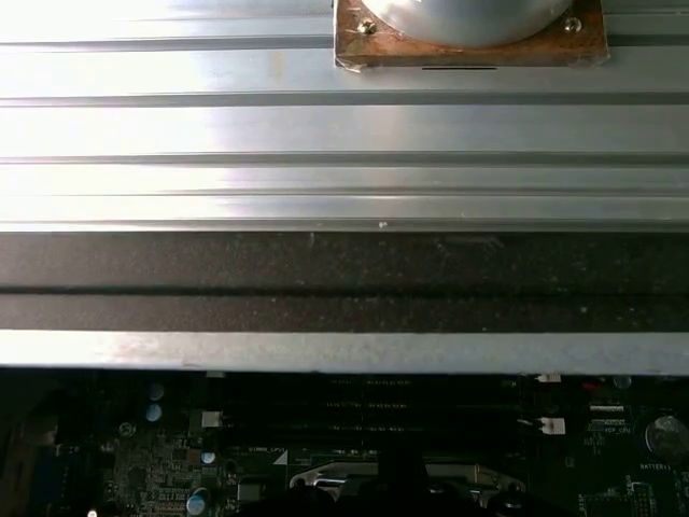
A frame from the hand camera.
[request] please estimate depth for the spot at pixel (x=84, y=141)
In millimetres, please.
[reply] 253 mm
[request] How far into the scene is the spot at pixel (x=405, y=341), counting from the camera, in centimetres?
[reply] 5.5 cm
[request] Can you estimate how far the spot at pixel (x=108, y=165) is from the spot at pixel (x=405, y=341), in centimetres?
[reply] 25.4 cm
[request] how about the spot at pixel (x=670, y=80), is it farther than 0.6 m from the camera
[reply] no
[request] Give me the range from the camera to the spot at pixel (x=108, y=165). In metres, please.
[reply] 0.251 m
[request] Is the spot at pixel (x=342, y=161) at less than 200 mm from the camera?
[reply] no
